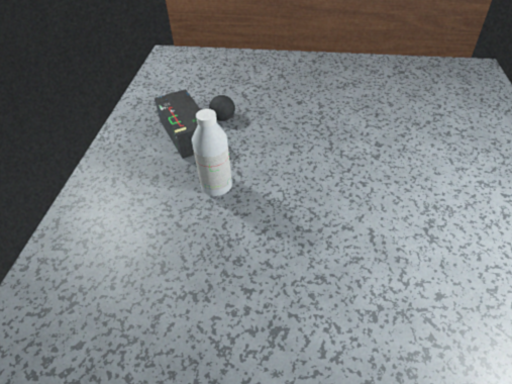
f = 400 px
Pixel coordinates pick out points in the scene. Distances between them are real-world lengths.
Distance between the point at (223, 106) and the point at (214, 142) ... 22 cm
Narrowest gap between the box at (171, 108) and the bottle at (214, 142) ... 7 cm
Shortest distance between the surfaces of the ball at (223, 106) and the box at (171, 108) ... 3 cm
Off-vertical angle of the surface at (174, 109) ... 90 deg
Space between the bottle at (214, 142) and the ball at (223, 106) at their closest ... 15 cm
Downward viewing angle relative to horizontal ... 47 deg
